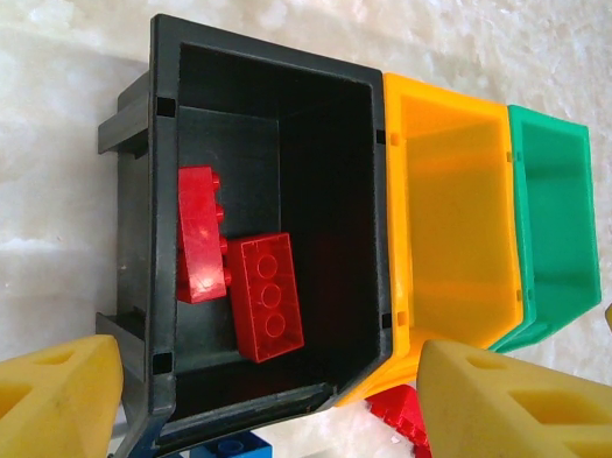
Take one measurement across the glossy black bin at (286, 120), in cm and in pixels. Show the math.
True size ≈ 17.6 cm
Edges: (234, 34), (247, 427)
Apparent size = sqrt((247 - 234)^2 + (427 - 34)^2) = 393 px
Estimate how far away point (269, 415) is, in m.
0.220
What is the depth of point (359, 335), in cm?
22.6
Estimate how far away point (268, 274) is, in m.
0.247
